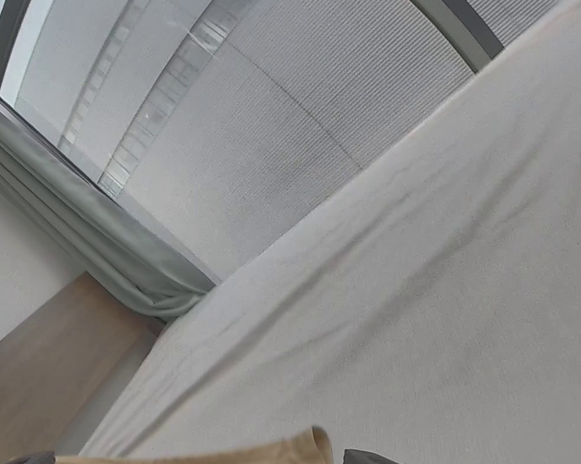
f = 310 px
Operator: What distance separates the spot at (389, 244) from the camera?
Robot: The spot at (389, 244) is at a depth of 17.7 inches.
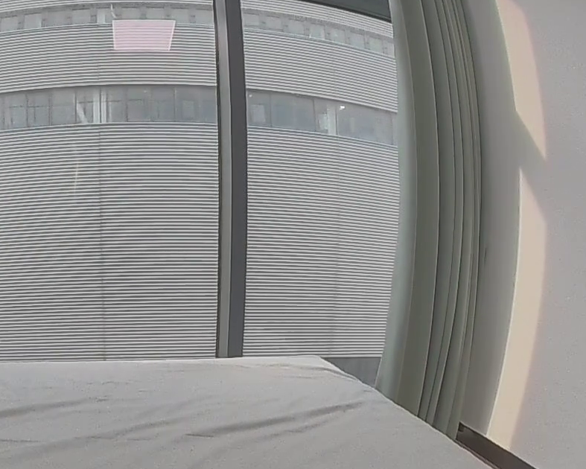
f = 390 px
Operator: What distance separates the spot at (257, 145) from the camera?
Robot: The spot at (257, 145) is at a depth of 62.8 inches.
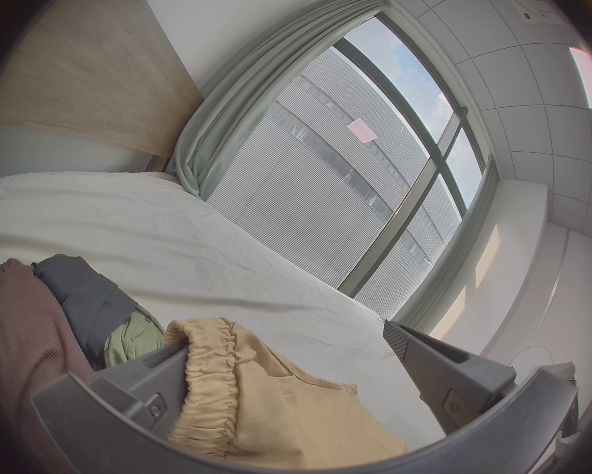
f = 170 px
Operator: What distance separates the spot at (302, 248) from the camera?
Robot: The spot at (302, 248) is at a depth of 49.9 inches.
